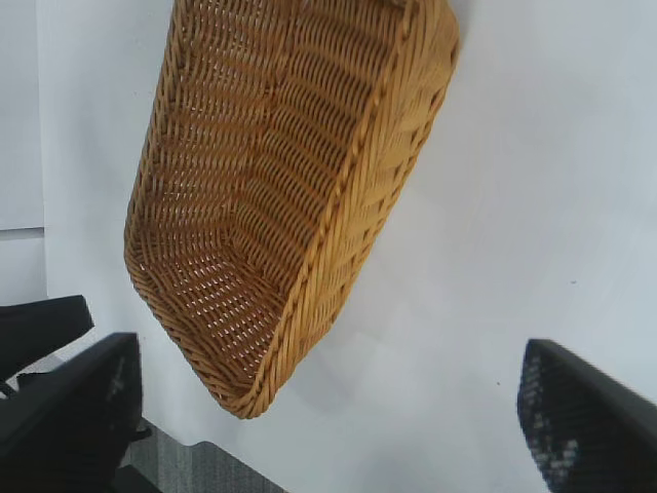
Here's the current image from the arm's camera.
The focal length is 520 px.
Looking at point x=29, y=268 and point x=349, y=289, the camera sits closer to point x=349, y=289.
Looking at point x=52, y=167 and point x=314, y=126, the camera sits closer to point x=314, y=126.
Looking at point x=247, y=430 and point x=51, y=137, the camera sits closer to point x=247, y=430.
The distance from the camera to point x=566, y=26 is 10.4 inches.
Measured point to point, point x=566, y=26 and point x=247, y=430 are 14.7 inches apart.
